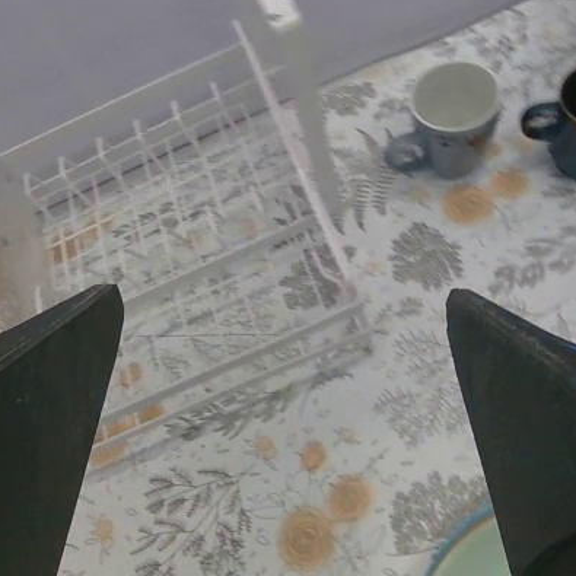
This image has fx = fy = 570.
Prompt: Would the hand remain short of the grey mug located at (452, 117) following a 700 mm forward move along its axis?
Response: no

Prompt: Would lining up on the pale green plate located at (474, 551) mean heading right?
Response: yes

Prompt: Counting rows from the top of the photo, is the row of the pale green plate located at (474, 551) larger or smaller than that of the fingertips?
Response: The row number is larger for the pale green plate located at (474, 551).

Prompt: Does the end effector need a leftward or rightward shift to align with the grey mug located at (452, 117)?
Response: Right, no doubt.

